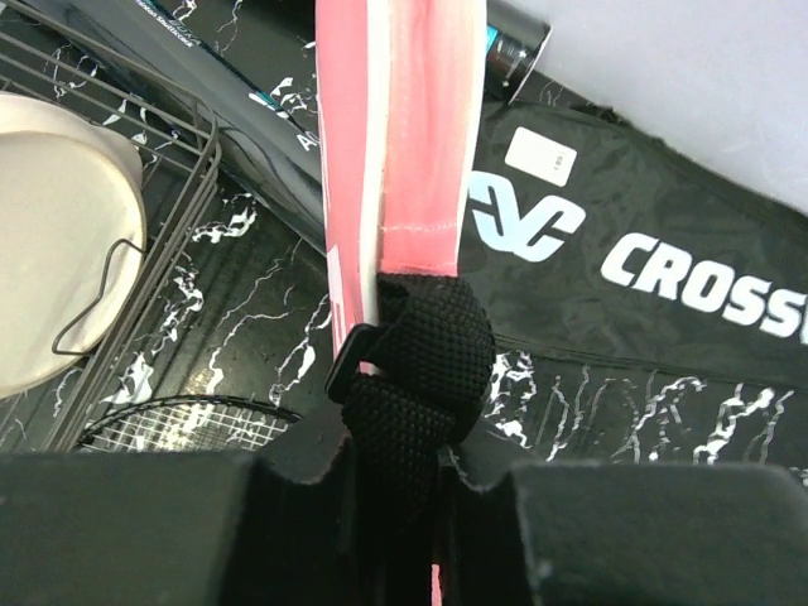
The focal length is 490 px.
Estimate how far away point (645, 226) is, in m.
0.456
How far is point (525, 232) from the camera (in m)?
0.441
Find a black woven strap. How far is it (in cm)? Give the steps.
Pixel: (431, 346)
Endpoints: (368, 469), (460, 280)
Span in pixels = sqrt((460 - 368)**2 + (469 - 280)**2) = 210 px
Physical span ~ 3.9 cm
Distance from the camera = focal length * physical span / span in pixels = 490 * 3.9 / 210 = 9.1 cm
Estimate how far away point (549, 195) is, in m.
0.447
